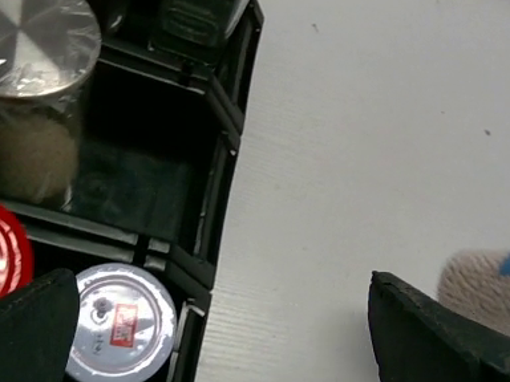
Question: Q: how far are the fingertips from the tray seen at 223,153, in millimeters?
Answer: around 230 millimeters

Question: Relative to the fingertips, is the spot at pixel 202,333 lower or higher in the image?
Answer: lower

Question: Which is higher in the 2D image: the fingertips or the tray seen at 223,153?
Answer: the tray seen at 223,153

